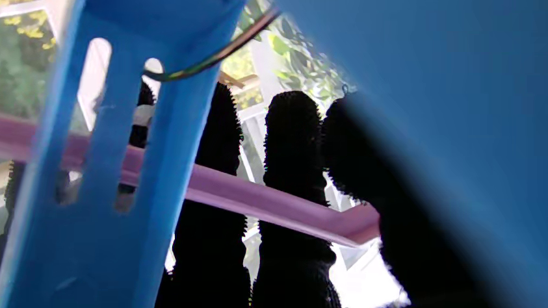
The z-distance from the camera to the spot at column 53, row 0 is 16.2 inches.
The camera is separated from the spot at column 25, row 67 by 15.6 inches.
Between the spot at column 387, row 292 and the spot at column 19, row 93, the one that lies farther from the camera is the spot at column 387, row 292.
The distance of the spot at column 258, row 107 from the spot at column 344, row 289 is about 14.9 inches.
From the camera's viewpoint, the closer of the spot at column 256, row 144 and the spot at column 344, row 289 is the spot at column 256, row 144.
